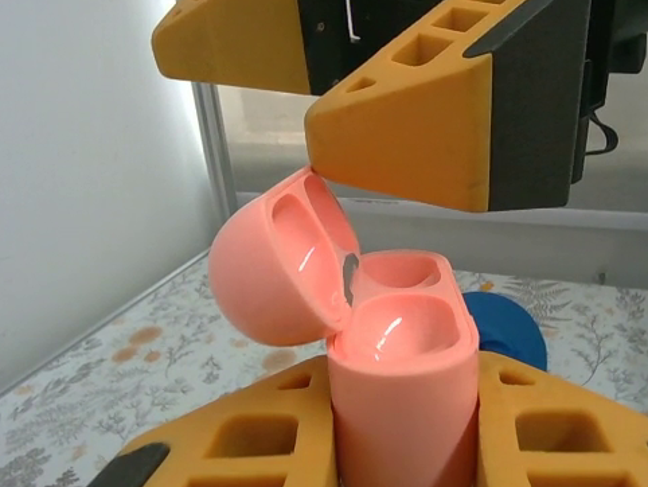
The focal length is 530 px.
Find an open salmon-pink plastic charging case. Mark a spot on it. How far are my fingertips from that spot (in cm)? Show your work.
Where the fingertips would meet: at (407, 384), depth ~ 9.3 cm
Open salmon-pink plastic charging case: at (395, 362), depth ~ 6.6 cm
Forward = object depth - fingertip depth = 6.6 - 9.3 = -2.7 cm
Right of the fingertips ~ -0.2 cm
Down from the fingertips ~ -1.3 cm
Straight-line distance = sqrt(forward**2 + right**2 + down**2) = sqrt((-2.7)**2 + (-0.2)**2 + (-1.3)**2) = 3.0 cm
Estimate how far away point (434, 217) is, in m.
0.908
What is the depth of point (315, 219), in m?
0.087
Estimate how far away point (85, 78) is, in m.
0.730
